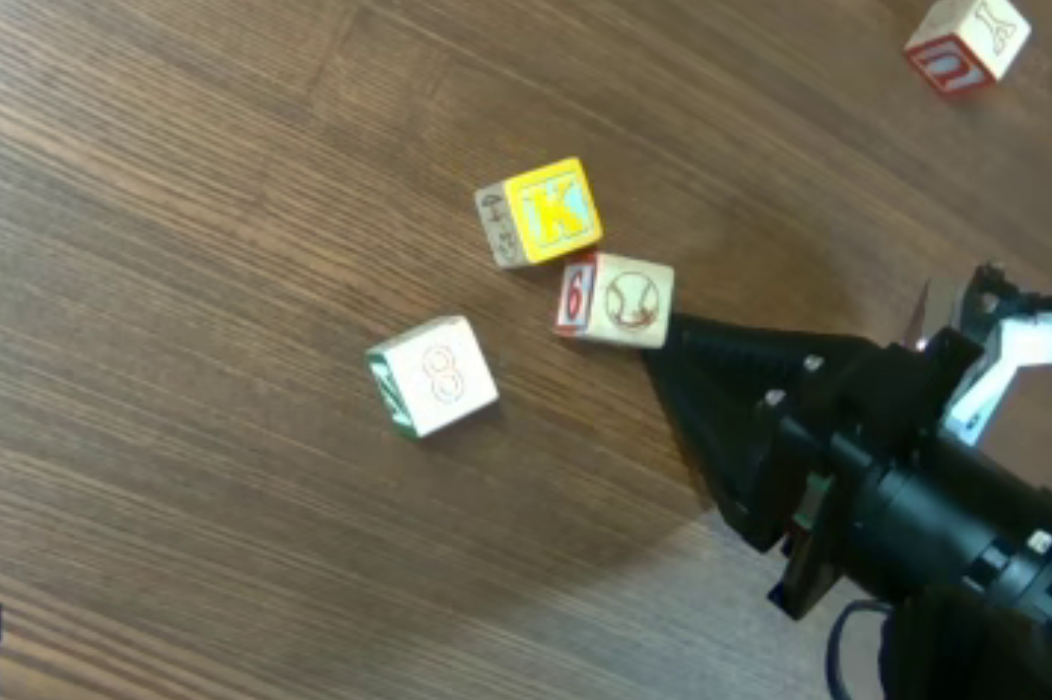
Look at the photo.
The pale cube at [429, 367] is approximately 0.03 m in width.
The width across the yellow cube at [542, 220] works out to 0.04 m.
The estimated width of the baseball cube at [619, 290] is 0.04 m.
Straight-line distance, the yellow cube at [542, 220] to the baseball cube at [619, 290]: 0.04 m.
